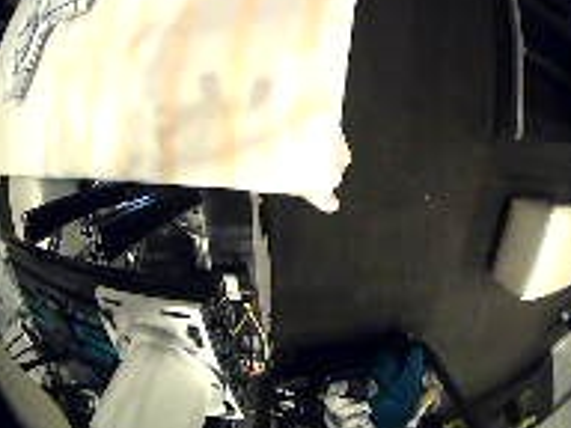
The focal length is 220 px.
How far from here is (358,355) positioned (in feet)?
3.326

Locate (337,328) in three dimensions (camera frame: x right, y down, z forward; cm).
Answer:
(21.8, 55.4, 100.2)

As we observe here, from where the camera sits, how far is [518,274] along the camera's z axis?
742 mm

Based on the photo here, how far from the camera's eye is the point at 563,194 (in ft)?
2.479

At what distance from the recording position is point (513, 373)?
1288mm

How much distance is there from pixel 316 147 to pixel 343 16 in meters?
0.132

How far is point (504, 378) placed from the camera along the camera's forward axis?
1.307m

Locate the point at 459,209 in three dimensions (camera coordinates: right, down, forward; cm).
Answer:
(80.0, -1.1, 83.7)

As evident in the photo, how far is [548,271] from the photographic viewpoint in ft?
2.167

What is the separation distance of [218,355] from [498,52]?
1.570 m

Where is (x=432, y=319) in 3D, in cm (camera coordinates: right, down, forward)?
(76.3, 61.4, 99.3)

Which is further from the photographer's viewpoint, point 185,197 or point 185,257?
point 185,257

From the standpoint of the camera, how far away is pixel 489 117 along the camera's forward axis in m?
0.724

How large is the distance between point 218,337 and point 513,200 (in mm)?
1414

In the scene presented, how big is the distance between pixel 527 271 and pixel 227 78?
4.731 ft

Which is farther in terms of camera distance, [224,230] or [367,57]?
[367,57]

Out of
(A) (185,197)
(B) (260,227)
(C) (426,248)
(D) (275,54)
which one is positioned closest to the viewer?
(D) (275,54)

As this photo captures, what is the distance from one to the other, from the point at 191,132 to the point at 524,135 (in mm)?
1494

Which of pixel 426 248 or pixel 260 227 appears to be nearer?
pixel 260 227

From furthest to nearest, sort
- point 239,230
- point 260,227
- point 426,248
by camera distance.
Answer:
point 426,248, point 260,227, point 239,230

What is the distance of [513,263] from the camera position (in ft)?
2.553

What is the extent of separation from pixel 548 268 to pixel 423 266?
81.8cm

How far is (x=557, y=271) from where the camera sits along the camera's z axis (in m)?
0.658
